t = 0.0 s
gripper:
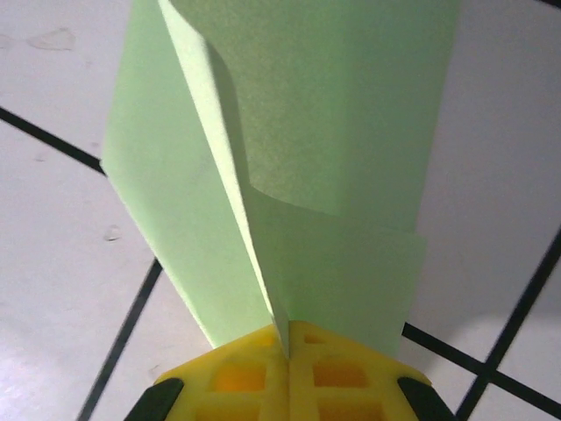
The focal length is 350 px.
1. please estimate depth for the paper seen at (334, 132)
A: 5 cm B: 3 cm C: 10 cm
C
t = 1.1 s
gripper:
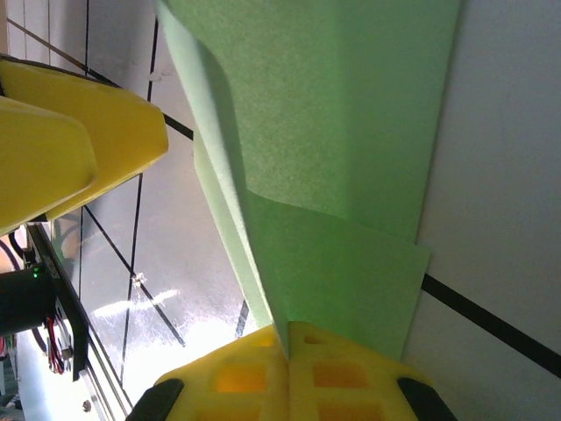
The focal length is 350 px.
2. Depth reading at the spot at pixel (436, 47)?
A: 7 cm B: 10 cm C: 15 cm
A
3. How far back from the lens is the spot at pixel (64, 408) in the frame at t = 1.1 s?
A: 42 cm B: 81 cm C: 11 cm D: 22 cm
A
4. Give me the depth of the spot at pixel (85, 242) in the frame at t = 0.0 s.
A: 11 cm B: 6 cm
A
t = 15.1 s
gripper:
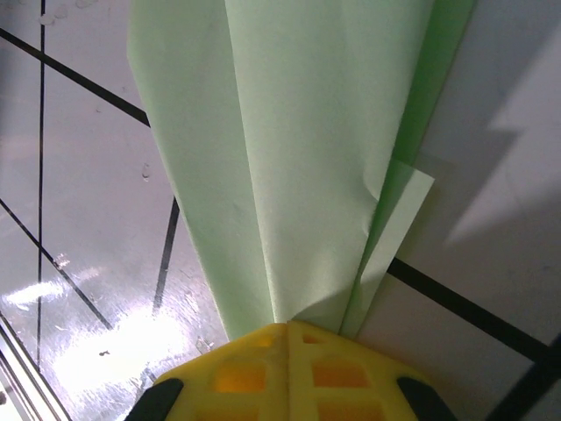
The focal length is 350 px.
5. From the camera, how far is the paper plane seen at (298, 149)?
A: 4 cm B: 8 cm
B
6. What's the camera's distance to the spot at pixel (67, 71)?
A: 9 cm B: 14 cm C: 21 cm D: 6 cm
B
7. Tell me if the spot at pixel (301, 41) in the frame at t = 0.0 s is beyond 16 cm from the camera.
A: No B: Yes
A
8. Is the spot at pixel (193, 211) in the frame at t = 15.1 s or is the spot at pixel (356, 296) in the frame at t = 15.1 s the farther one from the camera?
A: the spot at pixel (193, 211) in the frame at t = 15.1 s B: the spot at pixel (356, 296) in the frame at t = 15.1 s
A
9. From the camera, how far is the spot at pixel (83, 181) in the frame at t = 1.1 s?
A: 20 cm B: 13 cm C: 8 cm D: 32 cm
C
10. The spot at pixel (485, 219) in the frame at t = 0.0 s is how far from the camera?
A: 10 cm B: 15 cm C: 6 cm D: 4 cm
A
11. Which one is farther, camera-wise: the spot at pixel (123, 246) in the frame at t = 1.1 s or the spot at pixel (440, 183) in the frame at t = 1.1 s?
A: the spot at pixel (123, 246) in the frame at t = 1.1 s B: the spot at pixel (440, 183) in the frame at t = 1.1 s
A
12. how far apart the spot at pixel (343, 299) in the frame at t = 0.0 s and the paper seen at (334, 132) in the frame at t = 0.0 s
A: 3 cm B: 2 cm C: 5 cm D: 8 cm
C
